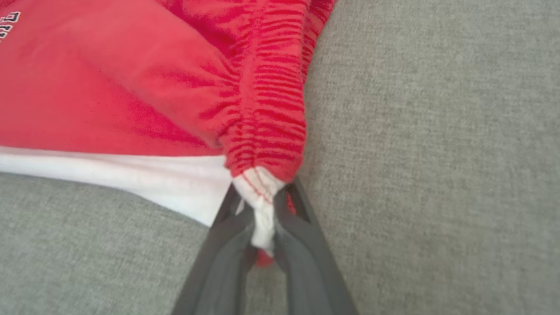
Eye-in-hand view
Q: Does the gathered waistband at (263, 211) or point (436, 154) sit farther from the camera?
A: point (436, 154)
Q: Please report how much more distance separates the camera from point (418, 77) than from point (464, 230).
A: 2.7 centimetres
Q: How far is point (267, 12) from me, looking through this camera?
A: 12.7 centimetres
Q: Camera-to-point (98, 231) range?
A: 11.3 centimetres
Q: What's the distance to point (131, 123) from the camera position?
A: 12.5 centimetres
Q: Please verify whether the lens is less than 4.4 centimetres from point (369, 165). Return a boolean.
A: false
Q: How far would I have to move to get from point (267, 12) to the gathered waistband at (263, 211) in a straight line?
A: 8.4 centimetres
